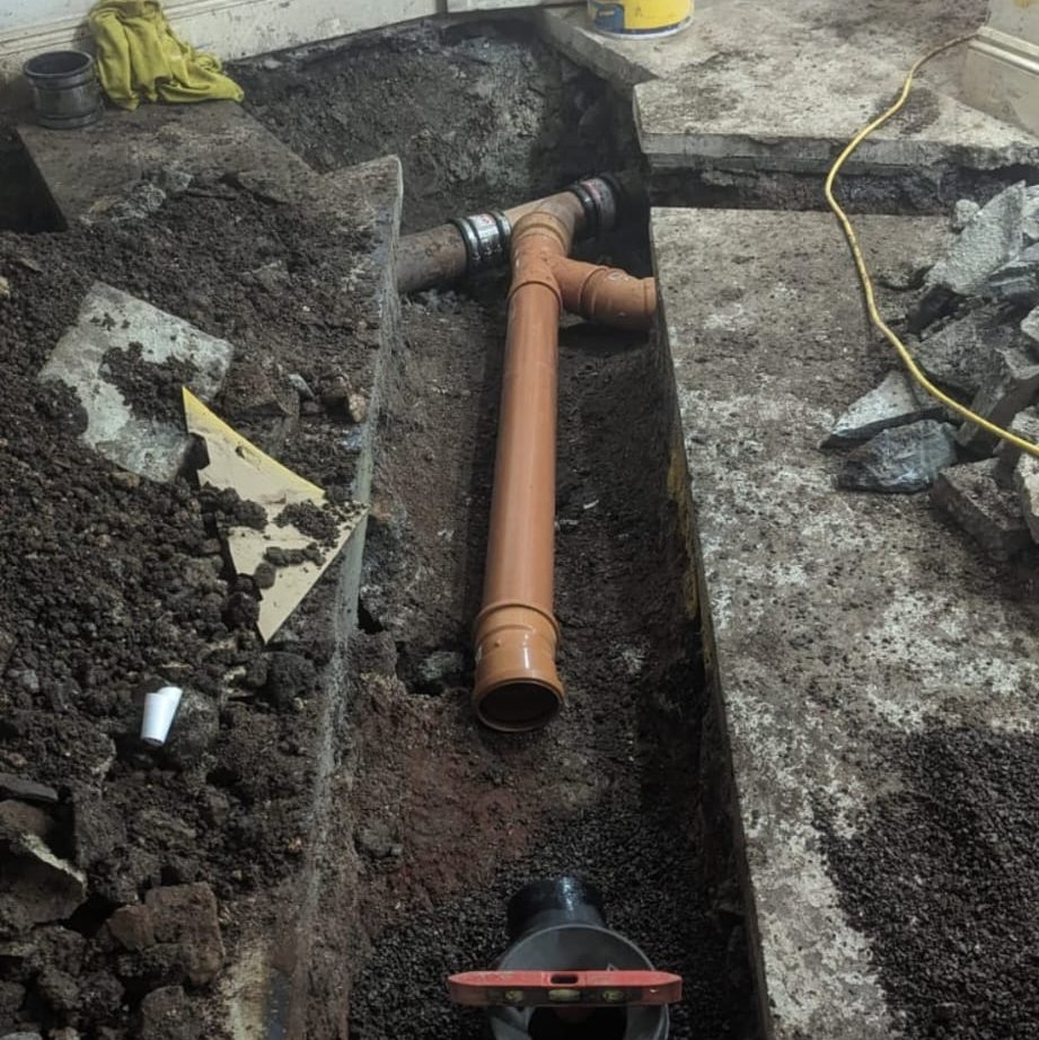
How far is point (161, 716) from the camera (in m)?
1.914
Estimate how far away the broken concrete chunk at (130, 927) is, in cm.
160.6
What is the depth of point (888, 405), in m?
2.604
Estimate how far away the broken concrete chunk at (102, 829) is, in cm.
170.6
